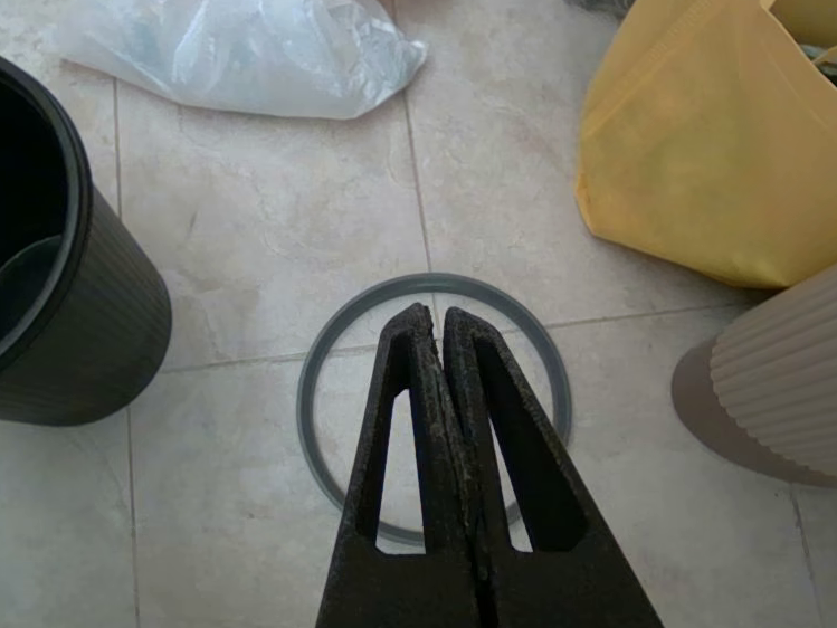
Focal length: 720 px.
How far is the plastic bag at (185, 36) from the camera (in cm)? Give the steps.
True size ≈ 34.6 cm
Edge pixels: (55, 36), (402, 36)
Size in pixels = 402 - 55 = 347 px
Distance from the camera = focal length × true size / size in pixels = 720 × 34.6 / 347 = 71.8 cm
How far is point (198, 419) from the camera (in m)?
0.681
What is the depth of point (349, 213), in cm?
72.1
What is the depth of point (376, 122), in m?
0.738
